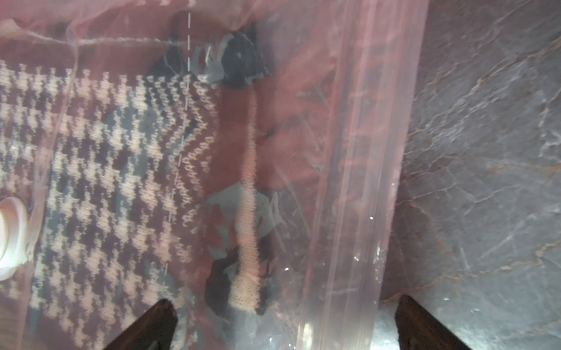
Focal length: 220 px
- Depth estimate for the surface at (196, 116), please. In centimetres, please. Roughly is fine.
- 12 cm
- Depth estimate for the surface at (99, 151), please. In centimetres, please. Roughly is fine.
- 15 cm
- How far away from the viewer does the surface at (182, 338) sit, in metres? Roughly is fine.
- 0.13 m
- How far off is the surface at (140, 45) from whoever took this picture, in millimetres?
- 136 mm
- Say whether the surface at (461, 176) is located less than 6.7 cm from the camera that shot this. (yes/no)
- No
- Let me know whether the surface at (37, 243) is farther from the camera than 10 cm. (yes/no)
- Yes
